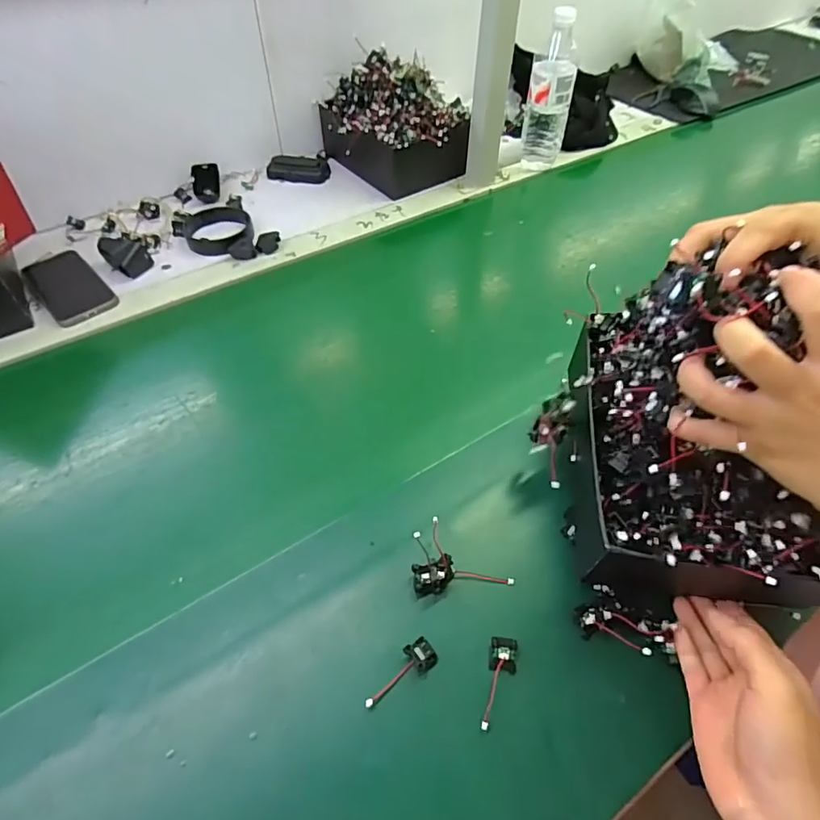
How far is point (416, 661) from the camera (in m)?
0.39
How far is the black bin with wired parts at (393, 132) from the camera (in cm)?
85.0
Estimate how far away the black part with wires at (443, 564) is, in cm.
44.4
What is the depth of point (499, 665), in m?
0.39
